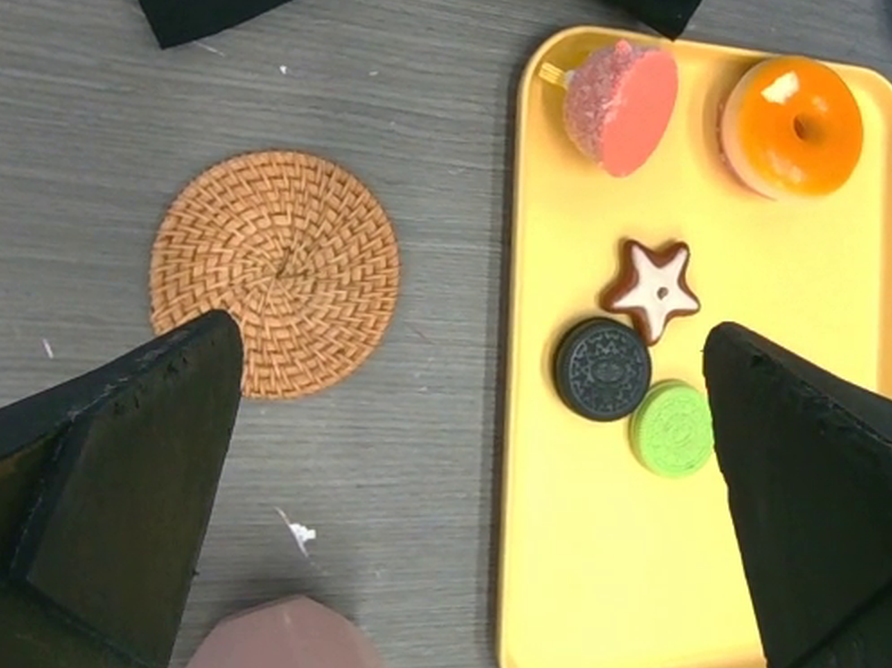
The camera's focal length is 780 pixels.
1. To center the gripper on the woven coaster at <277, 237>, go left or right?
My answer: left.
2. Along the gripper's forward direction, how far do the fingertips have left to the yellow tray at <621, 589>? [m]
I'd say 0.025 meters.
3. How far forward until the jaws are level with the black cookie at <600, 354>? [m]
Approx. 0.100 meters.
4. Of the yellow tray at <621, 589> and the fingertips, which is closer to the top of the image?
The fingertips are nearer the top of the image than the yellow tray at <621, 589>.
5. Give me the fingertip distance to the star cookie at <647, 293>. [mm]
Around 217 millimeters, I'd say.
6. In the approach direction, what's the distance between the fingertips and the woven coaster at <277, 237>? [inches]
Approximately 4.6 inches.
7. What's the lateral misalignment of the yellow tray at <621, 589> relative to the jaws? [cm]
6.8 centimeters to the right.
